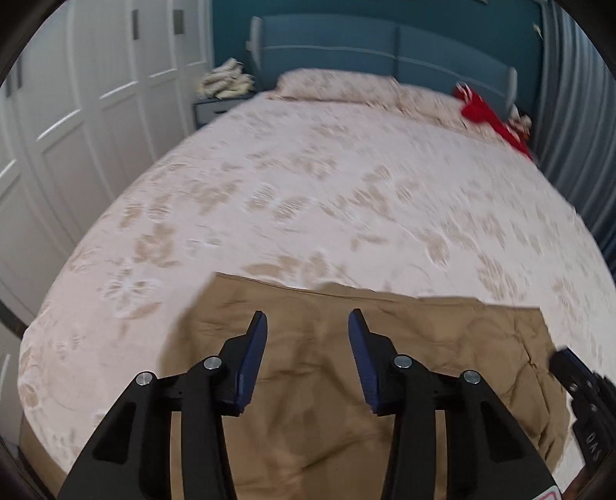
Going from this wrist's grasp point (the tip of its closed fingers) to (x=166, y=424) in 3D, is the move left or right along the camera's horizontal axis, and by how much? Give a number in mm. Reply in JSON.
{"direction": "left", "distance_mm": 46}

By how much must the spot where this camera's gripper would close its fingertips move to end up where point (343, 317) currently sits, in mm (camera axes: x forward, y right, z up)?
(92, 33, -21)

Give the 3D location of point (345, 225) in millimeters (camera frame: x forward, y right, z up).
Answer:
(397, 61, 57)

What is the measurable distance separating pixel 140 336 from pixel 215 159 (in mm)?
482

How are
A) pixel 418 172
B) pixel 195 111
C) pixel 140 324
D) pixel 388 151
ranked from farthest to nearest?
1. pixel 195 111
2. pixel 388 151
3. pixel 418 172
4. pixel 140 324

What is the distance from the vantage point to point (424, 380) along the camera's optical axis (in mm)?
62

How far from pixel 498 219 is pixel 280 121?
2.535 ft

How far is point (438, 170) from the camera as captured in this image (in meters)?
0.567

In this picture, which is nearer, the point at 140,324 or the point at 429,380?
the point at 429,380

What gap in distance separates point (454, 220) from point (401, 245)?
0.165 meters

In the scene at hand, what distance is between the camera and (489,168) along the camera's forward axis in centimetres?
65.8

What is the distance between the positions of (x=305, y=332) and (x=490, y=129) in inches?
58.99

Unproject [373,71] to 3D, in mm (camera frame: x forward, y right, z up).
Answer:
(1116, 400, 1171)

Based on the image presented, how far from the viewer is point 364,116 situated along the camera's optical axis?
871 mm

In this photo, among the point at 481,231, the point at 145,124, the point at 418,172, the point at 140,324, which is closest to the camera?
the point at 140,324

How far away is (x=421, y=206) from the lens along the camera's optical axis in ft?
1.460

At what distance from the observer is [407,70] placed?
1.070 meters

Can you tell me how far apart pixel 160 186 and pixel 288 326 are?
18.87 inches

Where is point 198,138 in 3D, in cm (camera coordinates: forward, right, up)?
(67.8, -38.0, 41.2)

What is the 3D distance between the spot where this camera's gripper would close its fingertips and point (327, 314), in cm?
9.8

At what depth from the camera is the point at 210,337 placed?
207 mm

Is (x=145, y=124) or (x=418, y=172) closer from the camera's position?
(x=418, y=172)

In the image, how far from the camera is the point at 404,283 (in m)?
0.320

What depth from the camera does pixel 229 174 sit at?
50.0 cm

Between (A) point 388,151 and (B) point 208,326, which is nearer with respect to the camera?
(B) point 208,326

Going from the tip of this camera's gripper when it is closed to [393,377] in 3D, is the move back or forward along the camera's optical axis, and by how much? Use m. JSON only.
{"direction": "back", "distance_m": 0.062}

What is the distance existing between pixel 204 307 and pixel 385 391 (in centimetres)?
21.6
